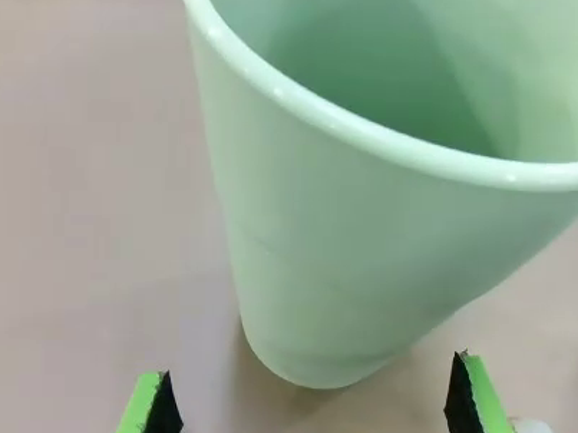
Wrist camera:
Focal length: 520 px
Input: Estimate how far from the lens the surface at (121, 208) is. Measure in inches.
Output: The depth is 9.1 in.
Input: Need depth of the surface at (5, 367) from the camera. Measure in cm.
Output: I'd say 18.9 cm.
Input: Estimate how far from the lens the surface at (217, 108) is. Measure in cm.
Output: 7.6 cm, roughly.
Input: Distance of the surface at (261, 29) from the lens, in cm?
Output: Approximately 11.5 cm.
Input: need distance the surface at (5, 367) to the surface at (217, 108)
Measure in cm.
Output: It's about 17.5 cm.
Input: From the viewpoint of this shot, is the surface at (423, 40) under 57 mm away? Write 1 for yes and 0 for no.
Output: 0
